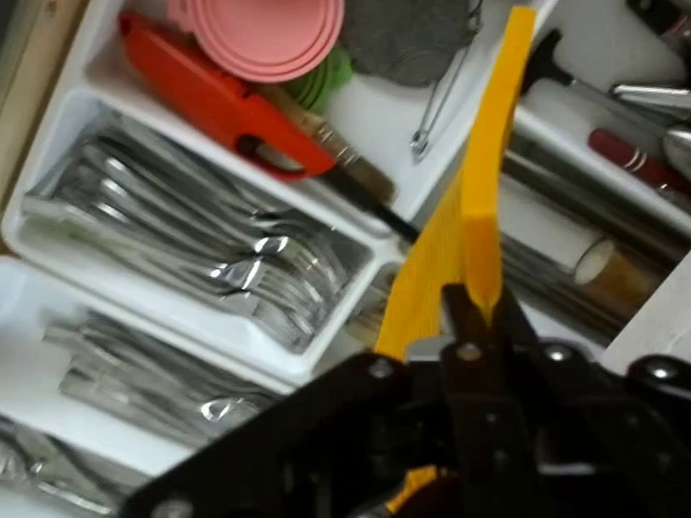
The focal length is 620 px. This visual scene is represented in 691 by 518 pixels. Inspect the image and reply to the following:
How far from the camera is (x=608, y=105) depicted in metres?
0.418

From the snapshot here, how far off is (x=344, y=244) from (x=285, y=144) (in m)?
0.086

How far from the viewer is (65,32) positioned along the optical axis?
366 mm

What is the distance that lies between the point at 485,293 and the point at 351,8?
0.285 m

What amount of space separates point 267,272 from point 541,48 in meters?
0.239

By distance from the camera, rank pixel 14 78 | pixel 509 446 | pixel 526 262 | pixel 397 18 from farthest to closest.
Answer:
pixel 526 262 → pixel 397 18 → pixel 14 78 → pixel 509 446

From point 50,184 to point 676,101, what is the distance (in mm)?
419

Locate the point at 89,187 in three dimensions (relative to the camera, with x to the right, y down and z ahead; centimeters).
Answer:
(-17.4, -4.8, 42.9)

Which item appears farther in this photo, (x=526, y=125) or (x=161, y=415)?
(x=161, y=415)

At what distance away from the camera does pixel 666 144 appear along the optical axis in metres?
0.415

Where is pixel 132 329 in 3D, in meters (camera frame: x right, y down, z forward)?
(-0.161, 0.053, 0.478)

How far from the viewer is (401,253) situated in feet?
1.401

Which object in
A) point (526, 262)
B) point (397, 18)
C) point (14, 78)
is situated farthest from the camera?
point (526, 262)

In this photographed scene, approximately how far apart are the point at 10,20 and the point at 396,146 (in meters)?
0.236

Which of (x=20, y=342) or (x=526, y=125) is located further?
(x=20, y=342)

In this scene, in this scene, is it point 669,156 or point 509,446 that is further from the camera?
point 669,156

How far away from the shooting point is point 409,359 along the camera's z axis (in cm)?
13.5

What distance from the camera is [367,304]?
470 mm

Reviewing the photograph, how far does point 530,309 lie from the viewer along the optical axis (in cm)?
47.8

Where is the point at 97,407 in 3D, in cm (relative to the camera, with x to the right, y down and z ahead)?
(-19.9, 12.0, 50.8)

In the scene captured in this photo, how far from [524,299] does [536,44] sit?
186 millimetres

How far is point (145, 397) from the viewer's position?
503mm

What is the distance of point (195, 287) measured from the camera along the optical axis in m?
0.454
